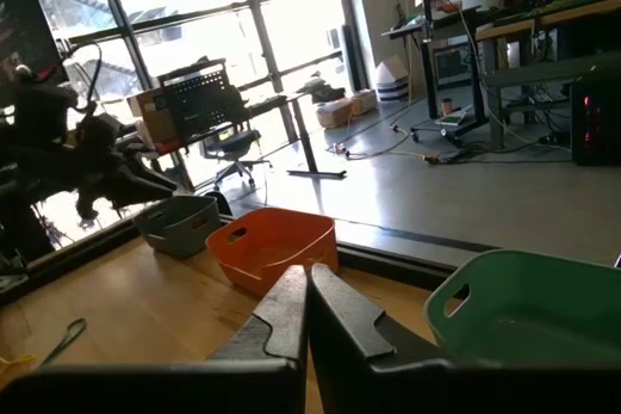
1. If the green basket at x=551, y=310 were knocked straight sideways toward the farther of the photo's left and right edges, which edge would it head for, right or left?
Left
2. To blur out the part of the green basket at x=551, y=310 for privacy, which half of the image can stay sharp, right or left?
Left
